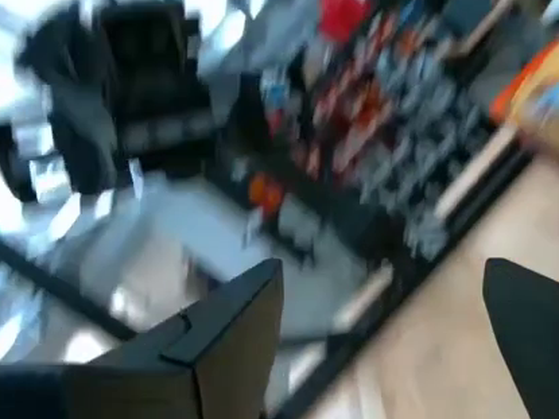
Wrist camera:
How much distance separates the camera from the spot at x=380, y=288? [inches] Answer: 28.9 in
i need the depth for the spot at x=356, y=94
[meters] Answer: 2.266 m
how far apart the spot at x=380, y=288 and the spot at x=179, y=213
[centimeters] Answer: 491.4 cm
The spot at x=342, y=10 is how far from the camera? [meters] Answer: 2.189 m
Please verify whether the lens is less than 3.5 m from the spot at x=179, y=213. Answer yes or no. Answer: No
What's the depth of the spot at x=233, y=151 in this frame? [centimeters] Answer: 28.7 cm
